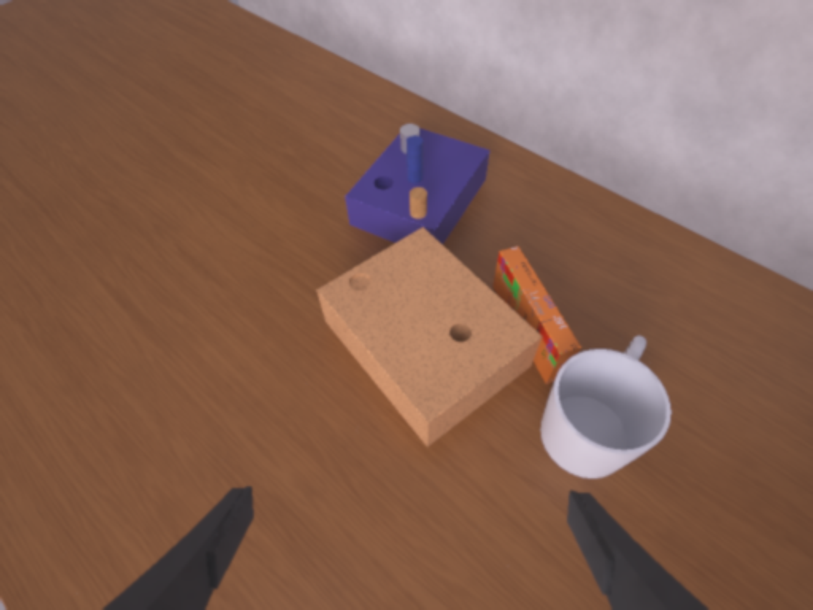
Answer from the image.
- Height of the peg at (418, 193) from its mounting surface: 1.0 inches
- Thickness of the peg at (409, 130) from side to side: 0.8 inches
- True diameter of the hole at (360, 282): 0.8 inches
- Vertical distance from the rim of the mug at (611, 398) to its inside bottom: 2.8 inches
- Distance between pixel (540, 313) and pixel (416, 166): 8.2 inches
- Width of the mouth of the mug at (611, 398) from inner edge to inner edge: 3.0 inches
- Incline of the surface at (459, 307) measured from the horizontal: 0 degrees
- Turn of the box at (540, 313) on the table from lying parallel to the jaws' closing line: 71 degrees
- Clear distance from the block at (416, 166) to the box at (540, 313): 2.8 inches
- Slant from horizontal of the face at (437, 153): 0 degrees
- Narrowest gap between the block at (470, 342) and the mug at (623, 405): 1.3 inches
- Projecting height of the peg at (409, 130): 1.0 inches
